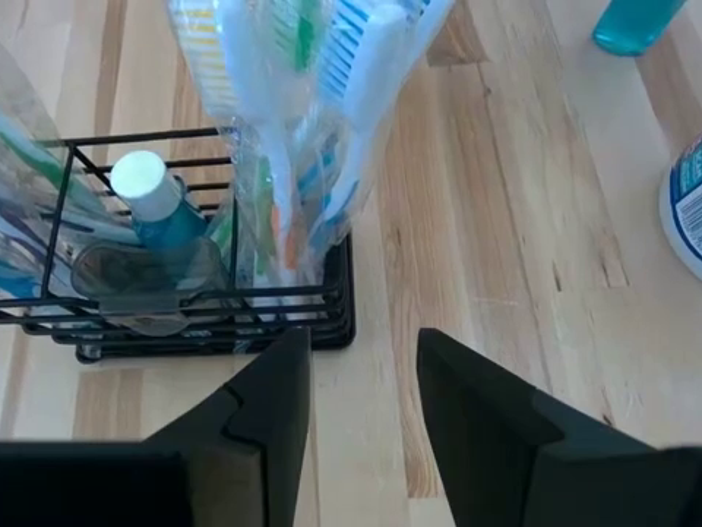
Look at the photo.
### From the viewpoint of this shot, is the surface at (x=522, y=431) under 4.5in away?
Yes.

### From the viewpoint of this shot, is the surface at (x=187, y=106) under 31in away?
Yes.

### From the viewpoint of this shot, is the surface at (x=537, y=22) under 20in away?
Yes.

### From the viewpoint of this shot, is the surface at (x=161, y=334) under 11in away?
Yes.

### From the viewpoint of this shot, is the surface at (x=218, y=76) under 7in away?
Yes.

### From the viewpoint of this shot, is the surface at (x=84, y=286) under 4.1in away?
No.

